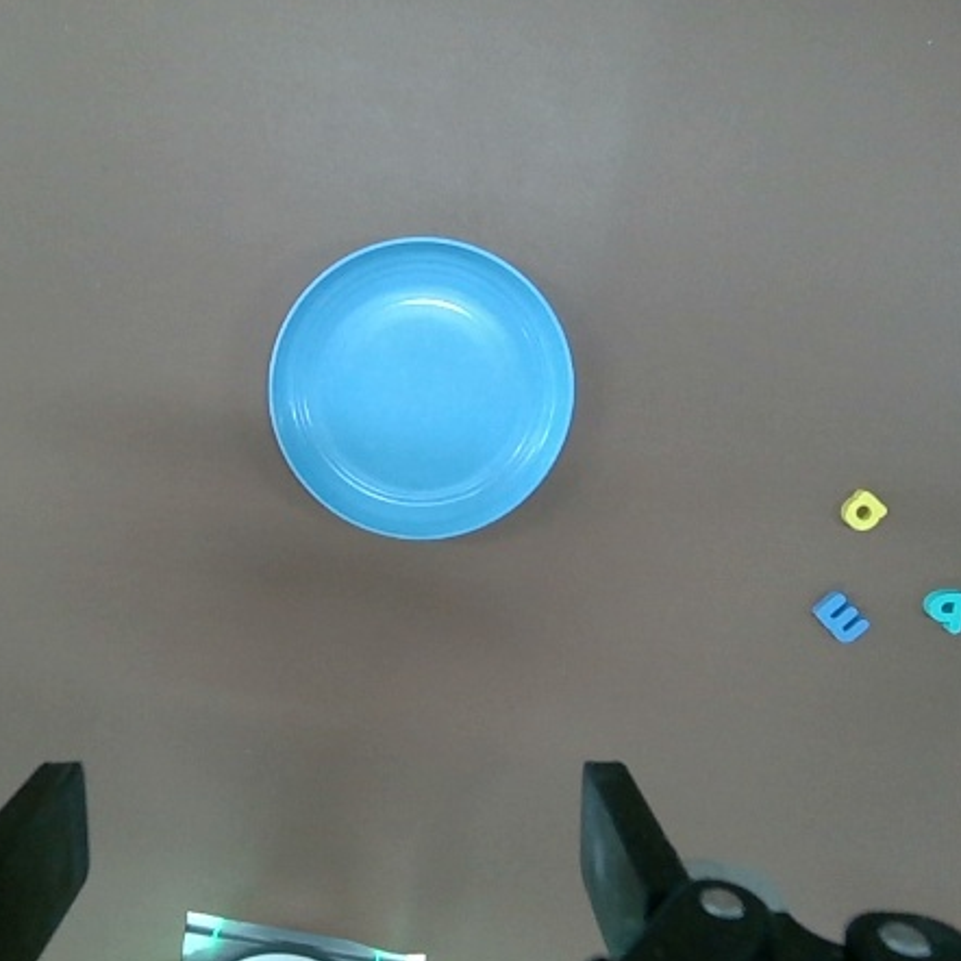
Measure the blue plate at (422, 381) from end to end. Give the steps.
Real span ≈ 19.5 cm
Edges: (315, 495), (527, 283)
Span in pixels = √((527 - 315)² + (495 - 283)²) = 300 px
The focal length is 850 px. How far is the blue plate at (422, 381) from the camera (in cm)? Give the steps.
Distance = focal length × real span / span in pixels = 850 × 19.5 / 300 = 55.2 cm
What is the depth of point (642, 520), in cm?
58.8
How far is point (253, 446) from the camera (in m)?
0.580
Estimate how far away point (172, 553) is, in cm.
59.9
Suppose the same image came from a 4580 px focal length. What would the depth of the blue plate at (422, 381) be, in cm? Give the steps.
Distance = focal length × real span / span in pixels = 4580 × 19.5 / 300 = 297.7 cm
